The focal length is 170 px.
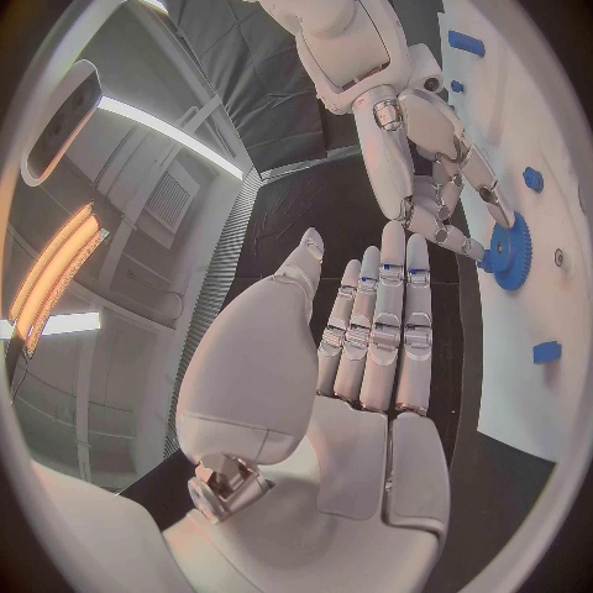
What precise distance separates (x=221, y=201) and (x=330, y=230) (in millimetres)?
1548

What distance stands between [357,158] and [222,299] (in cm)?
124.7

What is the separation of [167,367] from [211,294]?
2.792 feet

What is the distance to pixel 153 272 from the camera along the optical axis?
1.415 metres

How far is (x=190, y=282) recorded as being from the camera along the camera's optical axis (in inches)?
61.09

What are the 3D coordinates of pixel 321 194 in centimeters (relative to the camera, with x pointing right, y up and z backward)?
(14.4, 52.9, -96.1)

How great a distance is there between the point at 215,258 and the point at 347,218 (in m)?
1.176

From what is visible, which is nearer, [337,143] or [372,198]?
[372,198]

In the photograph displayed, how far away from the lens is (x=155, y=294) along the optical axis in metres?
1.403

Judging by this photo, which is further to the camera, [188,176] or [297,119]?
[188,176]

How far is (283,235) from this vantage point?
1018 millimetres

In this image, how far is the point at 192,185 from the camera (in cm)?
172.0

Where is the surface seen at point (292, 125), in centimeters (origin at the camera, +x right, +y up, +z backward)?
(-4.6, 97.2, -91.9)

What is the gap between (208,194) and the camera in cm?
187.3

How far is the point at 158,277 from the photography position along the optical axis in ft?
4.759

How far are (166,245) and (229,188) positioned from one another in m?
0.920

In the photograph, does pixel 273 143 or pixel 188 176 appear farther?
pixel 188 176

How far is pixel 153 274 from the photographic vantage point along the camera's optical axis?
4.641 ft

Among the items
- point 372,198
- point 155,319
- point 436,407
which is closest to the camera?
point 436,407

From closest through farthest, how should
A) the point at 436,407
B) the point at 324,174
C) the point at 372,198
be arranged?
1. the point at 436,407
2. the point at 372,198
3. the point at 324,174

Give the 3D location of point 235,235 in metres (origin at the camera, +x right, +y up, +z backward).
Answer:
(-0.544, 0.442, -1.327)

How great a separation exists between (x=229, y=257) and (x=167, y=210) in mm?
1169

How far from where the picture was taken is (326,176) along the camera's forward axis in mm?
995
